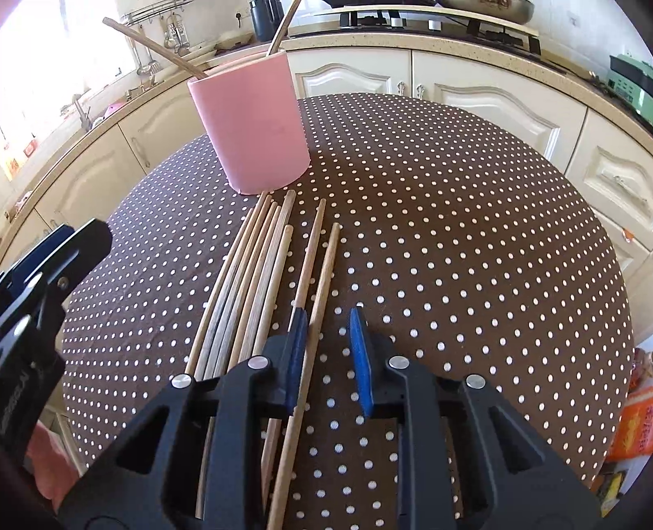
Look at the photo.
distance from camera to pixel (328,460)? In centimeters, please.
It's 9.3 centimeters away.
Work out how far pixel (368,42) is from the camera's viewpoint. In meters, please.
That's 0.399 meters.
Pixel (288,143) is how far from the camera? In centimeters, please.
Maybe 18.5 centimeters.
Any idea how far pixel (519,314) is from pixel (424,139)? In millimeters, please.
It's about 195 millimeters.
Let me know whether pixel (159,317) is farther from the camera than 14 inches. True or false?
false
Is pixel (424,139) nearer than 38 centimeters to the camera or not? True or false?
true
